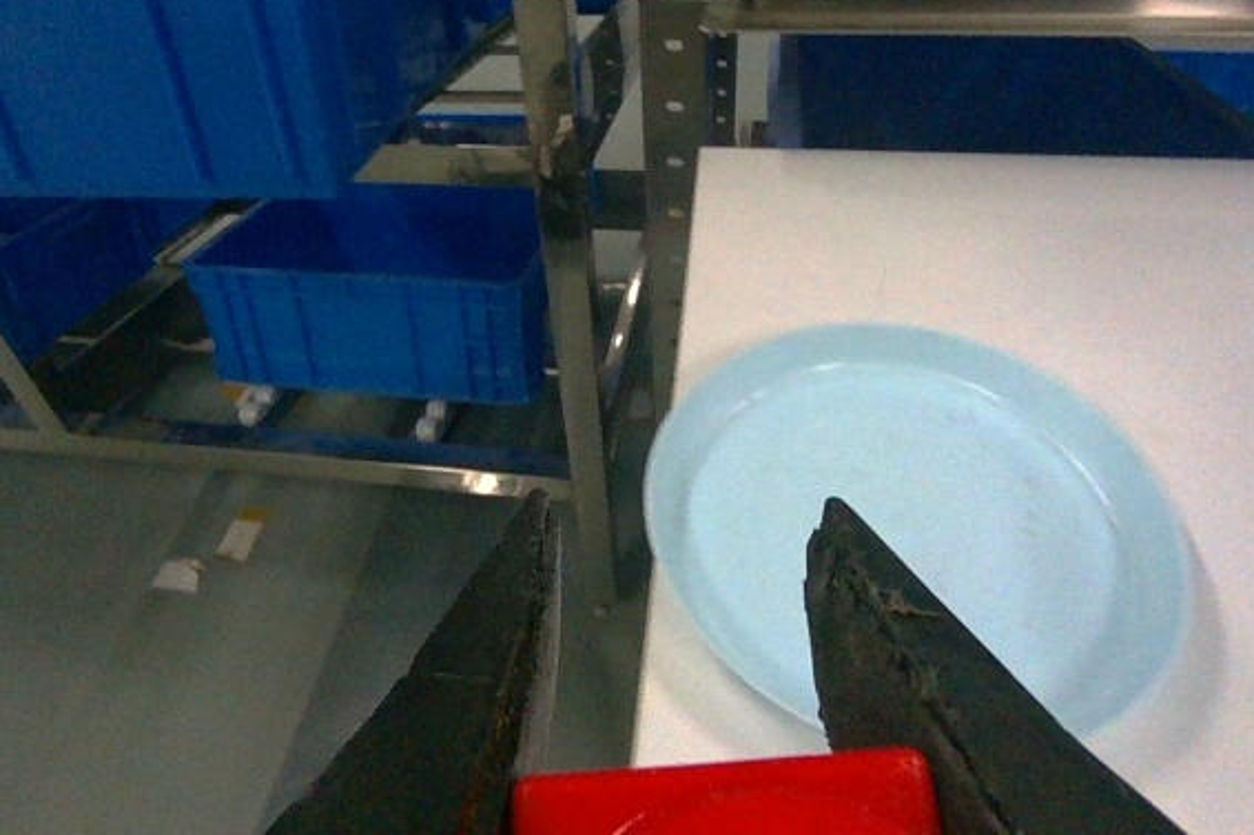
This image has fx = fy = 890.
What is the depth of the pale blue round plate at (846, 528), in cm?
30.9
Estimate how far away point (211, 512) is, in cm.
135.1
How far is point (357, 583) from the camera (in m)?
1.234
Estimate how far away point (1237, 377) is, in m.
0.386
